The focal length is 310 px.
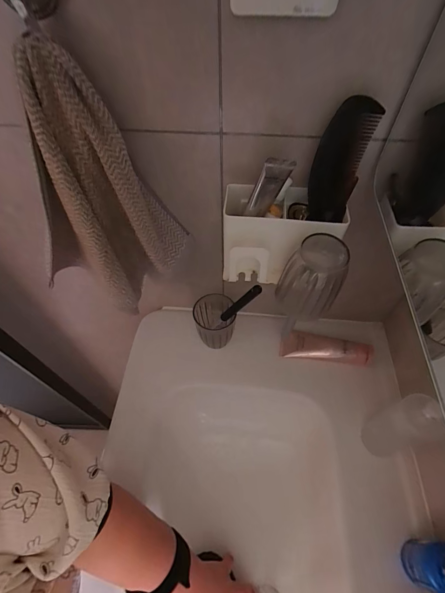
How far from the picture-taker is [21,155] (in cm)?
38.1

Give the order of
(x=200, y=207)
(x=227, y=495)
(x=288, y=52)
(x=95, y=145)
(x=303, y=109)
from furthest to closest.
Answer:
(x=227, y=495) → (x=200, y=207) → (x=303, y=109) → (x=95, y=145) → (x=288, y=52)

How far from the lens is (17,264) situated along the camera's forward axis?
1.842 ft

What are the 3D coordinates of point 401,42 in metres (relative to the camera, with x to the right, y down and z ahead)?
(0.161, -0.228, 0.276)

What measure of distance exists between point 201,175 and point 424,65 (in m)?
0.24

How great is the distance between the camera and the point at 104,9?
0.25 metres

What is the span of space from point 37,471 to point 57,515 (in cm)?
4.7

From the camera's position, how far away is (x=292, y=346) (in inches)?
22.31

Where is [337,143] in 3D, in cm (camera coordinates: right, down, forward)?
(11.5, -15.4, 30.9)

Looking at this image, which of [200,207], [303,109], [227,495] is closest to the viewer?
[303,109]

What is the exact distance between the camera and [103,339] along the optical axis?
77.8cm

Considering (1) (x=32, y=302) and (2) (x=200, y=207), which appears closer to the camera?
(2) (x=200, y=207)

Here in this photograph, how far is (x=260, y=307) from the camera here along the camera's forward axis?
2.012 feet

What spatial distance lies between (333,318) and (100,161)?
481 millimetres

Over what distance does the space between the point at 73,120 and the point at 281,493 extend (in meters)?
0.61

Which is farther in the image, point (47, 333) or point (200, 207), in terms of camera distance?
point (47, 333)

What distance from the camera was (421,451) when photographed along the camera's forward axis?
19.37 inches

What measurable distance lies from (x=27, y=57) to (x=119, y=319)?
528mm

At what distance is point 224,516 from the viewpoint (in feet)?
1.71

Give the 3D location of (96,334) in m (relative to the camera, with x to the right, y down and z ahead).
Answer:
(-0.311, 0.095, 0.761)

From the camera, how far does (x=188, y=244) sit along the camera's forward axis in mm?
487

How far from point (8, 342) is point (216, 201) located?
547 mm

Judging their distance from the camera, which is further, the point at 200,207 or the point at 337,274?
the point at 200,207
